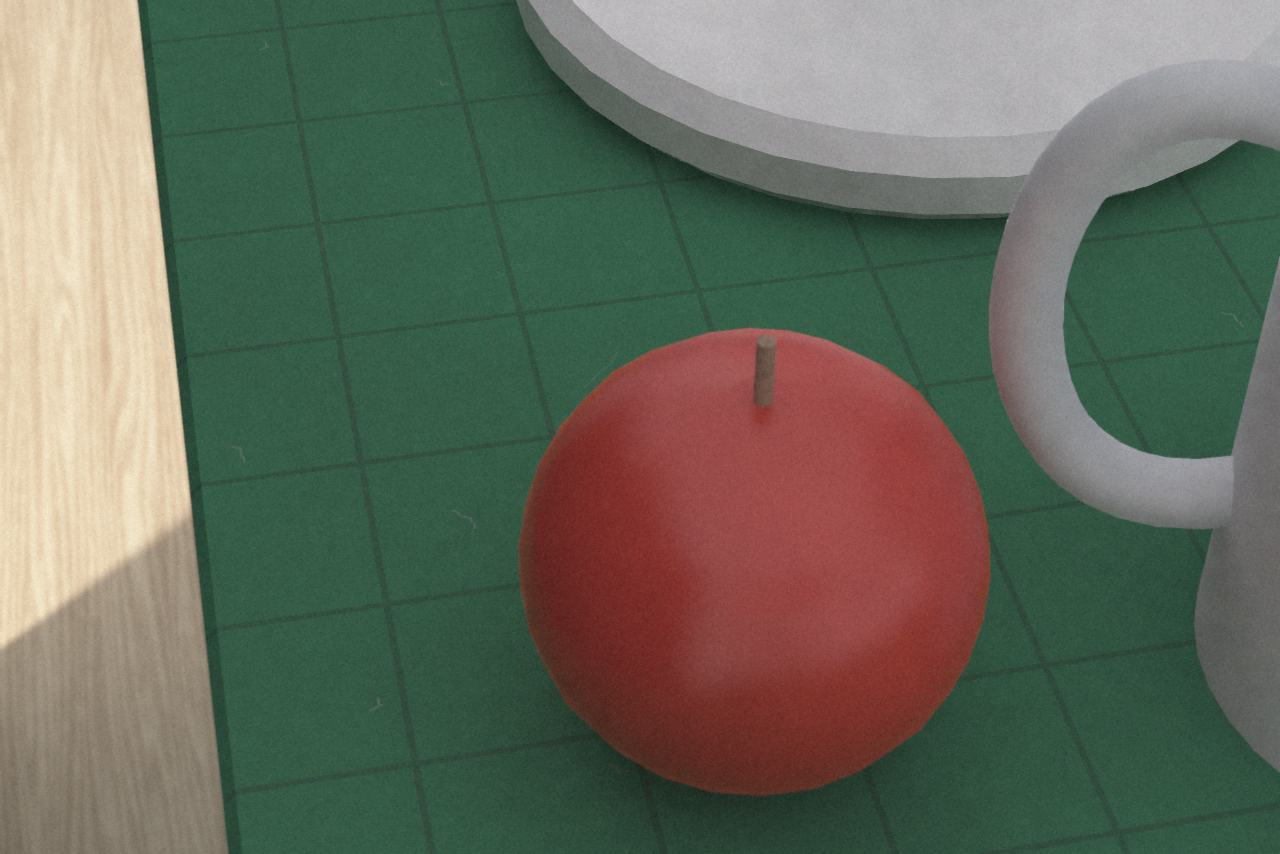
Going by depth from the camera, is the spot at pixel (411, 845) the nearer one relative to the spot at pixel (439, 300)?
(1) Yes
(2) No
1
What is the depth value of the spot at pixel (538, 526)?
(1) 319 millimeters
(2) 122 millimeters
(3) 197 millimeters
1
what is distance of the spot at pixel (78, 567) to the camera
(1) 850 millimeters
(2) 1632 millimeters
2
